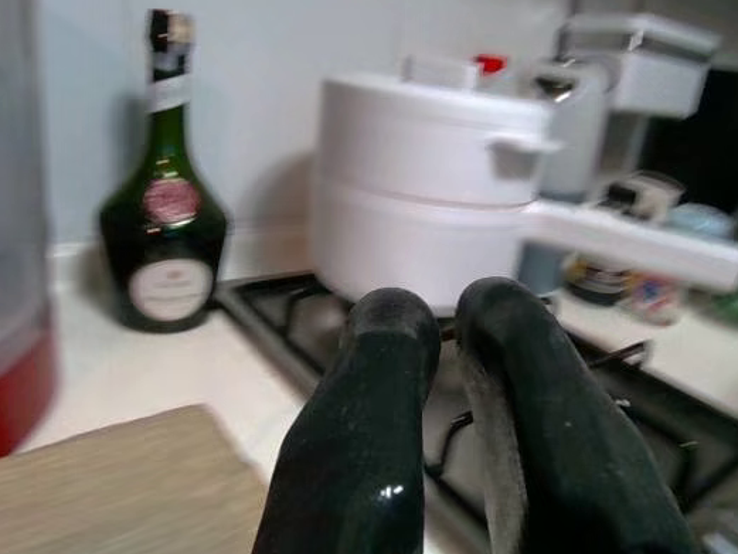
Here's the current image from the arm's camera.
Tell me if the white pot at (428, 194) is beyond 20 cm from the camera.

Yes.

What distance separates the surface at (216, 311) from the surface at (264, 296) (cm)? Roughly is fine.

About 4 cm.

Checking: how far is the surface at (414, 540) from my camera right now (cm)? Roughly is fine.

About 6 cm.

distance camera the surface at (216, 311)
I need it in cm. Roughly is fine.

About 53 cm.

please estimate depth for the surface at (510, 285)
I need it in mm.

About 94 mm.

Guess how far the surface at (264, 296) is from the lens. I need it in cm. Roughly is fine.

About 54 cm.

